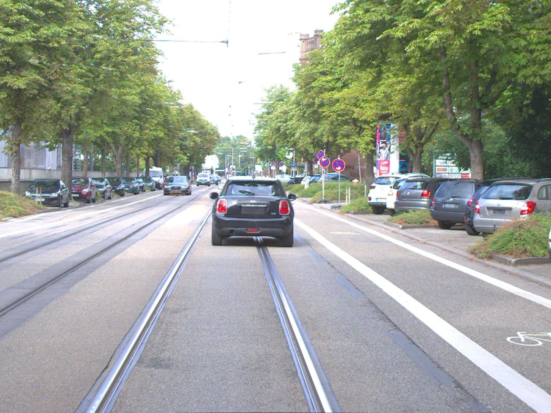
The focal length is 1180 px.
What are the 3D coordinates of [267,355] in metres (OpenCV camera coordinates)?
(-0.07, 1.22, 9.77)

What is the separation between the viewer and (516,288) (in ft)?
53.6

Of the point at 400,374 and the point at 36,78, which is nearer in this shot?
the point at 400,374

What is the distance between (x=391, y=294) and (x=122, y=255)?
22.2 feet

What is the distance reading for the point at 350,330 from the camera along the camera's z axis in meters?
11.6

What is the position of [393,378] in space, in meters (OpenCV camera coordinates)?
(0.88, 1.28, 8.82)

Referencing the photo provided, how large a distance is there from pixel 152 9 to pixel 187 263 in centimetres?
4308

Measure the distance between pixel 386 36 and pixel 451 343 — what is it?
95.6ft

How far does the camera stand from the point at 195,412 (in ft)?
24.5

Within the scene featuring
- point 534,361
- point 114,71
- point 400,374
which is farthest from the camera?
point 114,71

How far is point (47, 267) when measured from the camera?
18.0 m

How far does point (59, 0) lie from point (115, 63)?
11.8 meters

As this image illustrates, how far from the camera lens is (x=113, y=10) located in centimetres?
6160

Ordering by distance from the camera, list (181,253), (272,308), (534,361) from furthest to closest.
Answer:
(181,253) → (272,308) → (534,361)

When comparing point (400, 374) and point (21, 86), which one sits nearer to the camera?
point (400, 374)

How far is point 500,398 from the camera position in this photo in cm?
822

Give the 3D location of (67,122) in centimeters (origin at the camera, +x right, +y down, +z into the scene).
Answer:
(-1050, -421, 5941)

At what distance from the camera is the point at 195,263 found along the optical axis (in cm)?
1910

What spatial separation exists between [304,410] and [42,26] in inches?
1651

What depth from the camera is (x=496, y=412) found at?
774 centimetres

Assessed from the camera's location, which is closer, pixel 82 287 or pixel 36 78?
pixel 82 287

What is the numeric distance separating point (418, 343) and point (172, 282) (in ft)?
19.0

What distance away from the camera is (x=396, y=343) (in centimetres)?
1047
